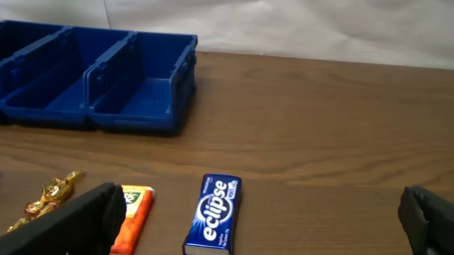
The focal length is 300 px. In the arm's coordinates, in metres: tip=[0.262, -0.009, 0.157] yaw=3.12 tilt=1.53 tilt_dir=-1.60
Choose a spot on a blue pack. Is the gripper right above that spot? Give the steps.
Blue pack: pixel (211, 233)
Going straight down, the gripper lands: below the image
Offset right in the image ≈ -0.034 m
Offset up in the image ≈ 0.076 m
Image right, in the arm's axes = (cos(yaw), sin(yaw)) = (cos(3.12), sin(3.12)) = (-1.000, 0.022)
Image up, in the arm's axes = (-sin(yaw), cos(yaw)) = (-0.022, -1.000)
Move = offset right × image right + offset up × image up = -0.034 × (-1.000, 0.022) + 0.076 × (-0.022, -1.000) = (0.032, -0.077) m
Goal = tip + move = (0.262, -0.009) + (0.032, -0.077) = (0.294, -0.086) m
Distance to move = √(0.032² + (-0.077)²) = 0.083 m
Lined up (within 0.02 m)? 0.083 ≥ 0.02, so no
